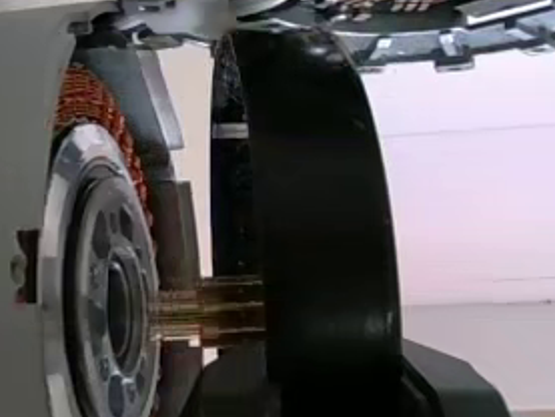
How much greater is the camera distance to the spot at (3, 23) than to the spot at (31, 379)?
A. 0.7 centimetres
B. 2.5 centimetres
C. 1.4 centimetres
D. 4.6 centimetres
B. 2.5 centimetres
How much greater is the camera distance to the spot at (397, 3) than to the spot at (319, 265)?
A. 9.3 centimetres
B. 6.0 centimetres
B. 6.0 centimetres
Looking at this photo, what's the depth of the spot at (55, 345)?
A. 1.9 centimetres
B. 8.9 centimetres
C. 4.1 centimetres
B. 8.9 centimetres
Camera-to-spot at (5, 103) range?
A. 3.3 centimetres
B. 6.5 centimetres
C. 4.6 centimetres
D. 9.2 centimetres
D. 9.2 centimetres
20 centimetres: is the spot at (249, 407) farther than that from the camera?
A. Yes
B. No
B. No
